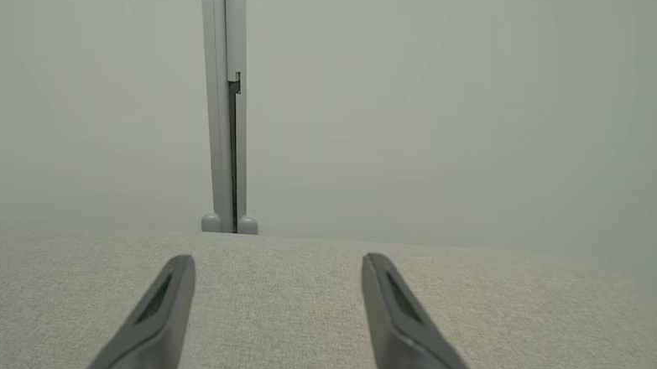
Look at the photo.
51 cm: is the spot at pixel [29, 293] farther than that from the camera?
no

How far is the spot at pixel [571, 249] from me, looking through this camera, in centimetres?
84.3

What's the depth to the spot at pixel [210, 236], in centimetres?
44.2

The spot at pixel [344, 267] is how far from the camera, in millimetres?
400

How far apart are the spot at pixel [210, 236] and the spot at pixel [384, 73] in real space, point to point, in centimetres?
43.1

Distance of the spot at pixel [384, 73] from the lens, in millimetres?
726

